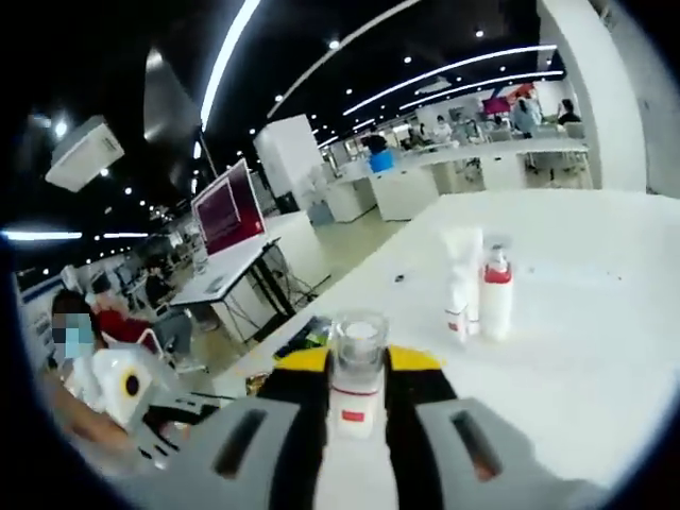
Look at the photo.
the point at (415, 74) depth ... 3.71 m.
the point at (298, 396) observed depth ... 0.06 m.
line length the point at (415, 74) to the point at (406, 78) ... 0.24 m.
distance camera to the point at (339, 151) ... 5.07 m.
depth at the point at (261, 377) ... 0.37 m.
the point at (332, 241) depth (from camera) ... 3.43 m.
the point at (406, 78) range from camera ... 3.83 m.
